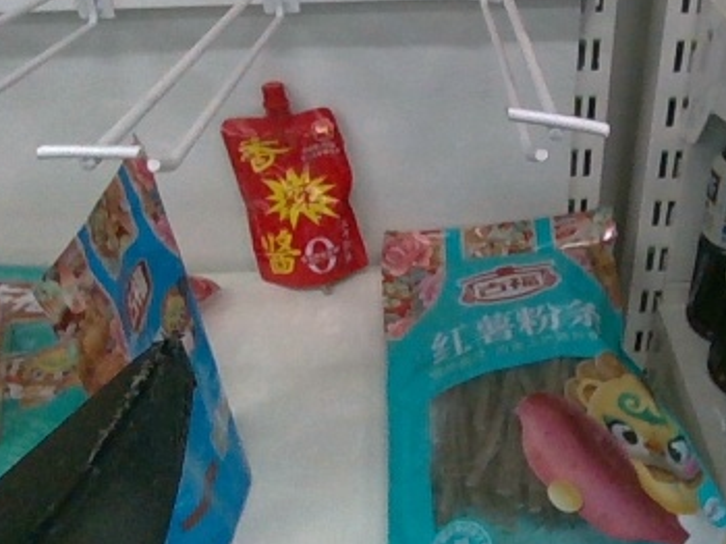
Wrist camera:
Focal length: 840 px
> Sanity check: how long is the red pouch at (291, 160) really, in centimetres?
About 17.7 cm.
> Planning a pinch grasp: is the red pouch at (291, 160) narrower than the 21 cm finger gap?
yep
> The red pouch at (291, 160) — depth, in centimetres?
The camera is 68.5 cm from the red pouch at (291, 160).
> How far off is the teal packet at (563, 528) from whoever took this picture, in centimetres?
The depth is 45.9 cm.
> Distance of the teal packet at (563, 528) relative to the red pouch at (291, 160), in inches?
Just about 14.3 in.
